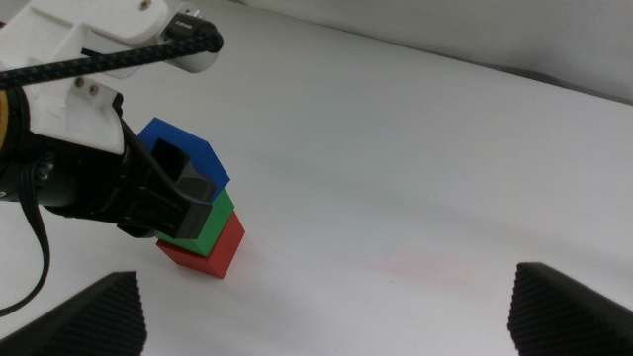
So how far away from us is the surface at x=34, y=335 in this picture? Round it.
0.08 m
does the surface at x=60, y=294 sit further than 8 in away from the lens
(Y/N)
Y
